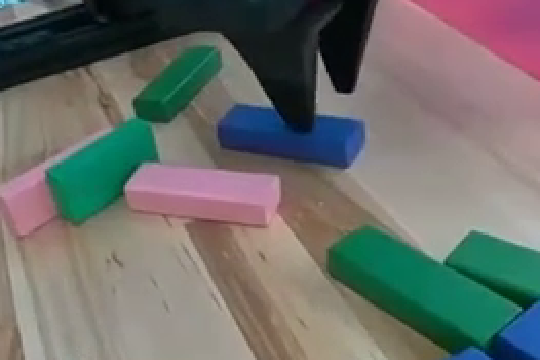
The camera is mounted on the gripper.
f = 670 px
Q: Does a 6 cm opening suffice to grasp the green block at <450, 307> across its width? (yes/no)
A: Yes.
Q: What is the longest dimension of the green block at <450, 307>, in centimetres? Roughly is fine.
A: 7 cm.
